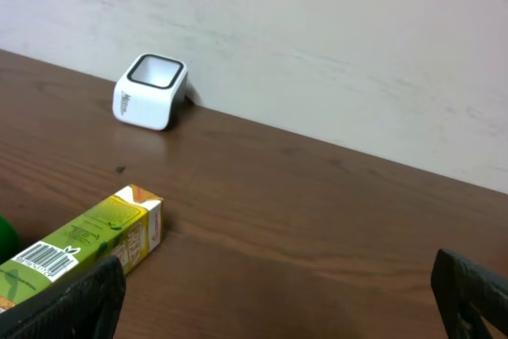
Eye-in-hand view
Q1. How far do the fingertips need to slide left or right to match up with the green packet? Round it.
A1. Left by 12 cm.

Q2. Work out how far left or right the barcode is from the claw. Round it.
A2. Left by 15 cm.

